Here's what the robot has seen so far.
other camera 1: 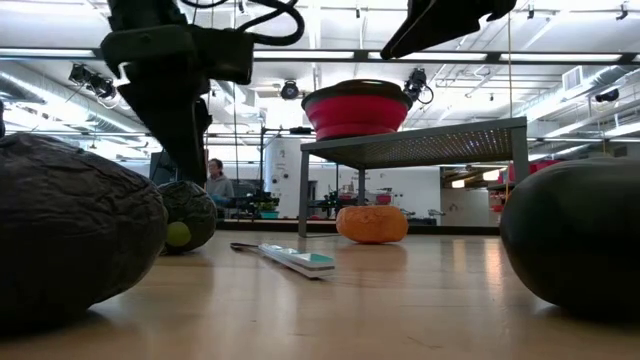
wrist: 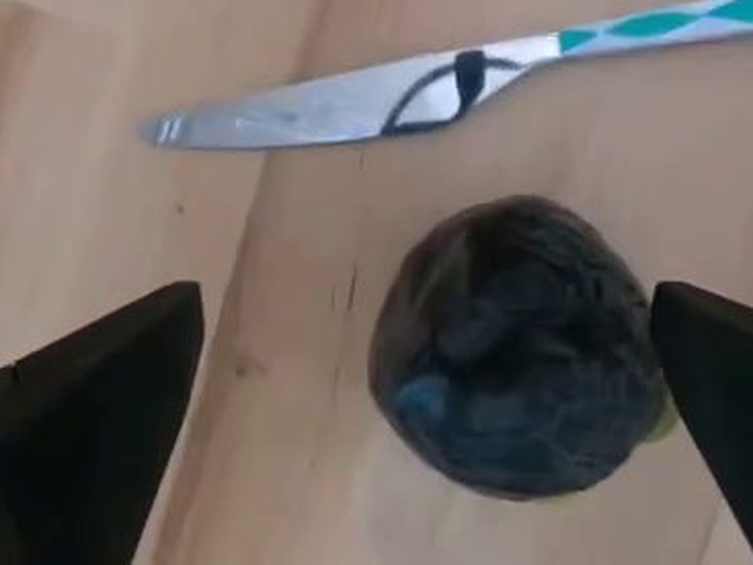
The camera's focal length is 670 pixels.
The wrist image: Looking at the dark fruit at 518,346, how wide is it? About 2.2 in.
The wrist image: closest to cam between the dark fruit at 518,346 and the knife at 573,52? The dark fruit.
